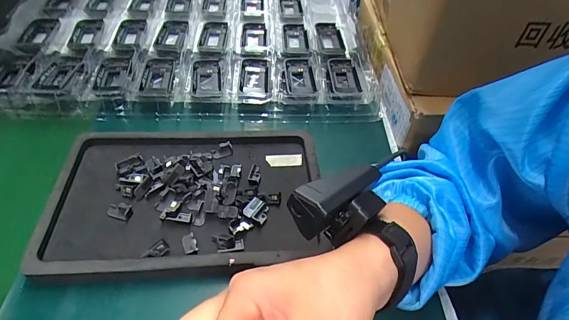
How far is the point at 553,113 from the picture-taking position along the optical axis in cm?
24.3

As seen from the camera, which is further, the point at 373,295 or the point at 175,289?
the point at 175,289

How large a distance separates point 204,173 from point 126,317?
13.5cm

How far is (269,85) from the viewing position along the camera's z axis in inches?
17.53

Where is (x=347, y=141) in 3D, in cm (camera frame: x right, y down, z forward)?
(7.7, -2.3, 42.6)

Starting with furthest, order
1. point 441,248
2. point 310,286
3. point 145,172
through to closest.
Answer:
point 145,172
point 441,248
point 310,286

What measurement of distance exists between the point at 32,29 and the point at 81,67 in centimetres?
11.9

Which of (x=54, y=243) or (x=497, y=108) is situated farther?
(x=54, y=243)

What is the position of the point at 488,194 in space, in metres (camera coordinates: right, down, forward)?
(0.163, 0.028, 0.277)

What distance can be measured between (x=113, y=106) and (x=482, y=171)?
1.256 feet

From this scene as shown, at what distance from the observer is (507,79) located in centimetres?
27.1

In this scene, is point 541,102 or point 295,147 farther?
point 295,147

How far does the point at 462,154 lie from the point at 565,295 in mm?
119

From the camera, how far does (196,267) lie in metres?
0.279

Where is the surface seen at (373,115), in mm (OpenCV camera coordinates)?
(113, -57, 441)

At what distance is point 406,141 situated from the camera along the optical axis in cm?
40.1

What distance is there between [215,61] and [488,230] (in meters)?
0.363

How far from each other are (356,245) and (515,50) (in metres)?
0.266

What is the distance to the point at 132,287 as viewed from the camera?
0.917 feet

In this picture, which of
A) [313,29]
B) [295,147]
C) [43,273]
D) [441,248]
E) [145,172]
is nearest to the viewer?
[441,248]

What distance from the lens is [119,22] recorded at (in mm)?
490

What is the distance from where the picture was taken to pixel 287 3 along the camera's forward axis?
0.575m

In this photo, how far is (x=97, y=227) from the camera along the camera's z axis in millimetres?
306
